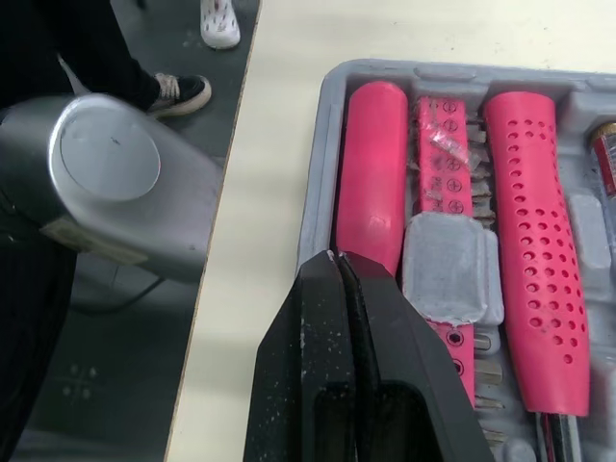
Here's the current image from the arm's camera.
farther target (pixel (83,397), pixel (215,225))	pixel (83,397)
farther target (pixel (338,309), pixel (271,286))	pixel (271,286)
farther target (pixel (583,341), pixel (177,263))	pixel (177,263)
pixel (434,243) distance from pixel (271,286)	5.4 centimeters
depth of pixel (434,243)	11.0 centimeters
